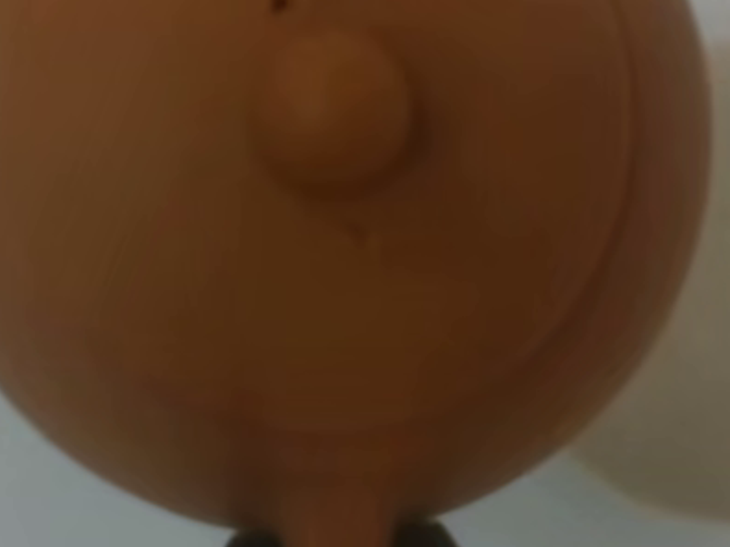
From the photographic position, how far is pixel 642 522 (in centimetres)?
28.2

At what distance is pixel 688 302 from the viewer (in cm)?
28.1

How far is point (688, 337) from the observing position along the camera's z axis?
0.281m

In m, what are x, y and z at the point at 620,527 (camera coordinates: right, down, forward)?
(0.062, 0.063, 0.282)

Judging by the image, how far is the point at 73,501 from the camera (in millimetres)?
272

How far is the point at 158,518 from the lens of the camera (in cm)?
27.5

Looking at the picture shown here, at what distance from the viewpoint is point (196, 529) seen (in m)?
0.275

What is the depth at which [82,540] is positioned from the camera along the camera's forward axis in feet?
0.894

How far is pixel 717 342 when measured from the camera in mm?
282

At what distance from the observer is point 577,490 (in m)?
0.280

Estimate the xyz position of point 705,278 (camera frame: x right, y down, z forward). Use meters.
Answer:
(0.082, 0.001, 0.281)

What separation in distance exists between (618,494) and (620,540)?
12 mm

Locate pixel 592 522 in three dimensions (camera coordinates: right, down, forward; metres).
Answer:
(0.056, 0.061, 0.281)
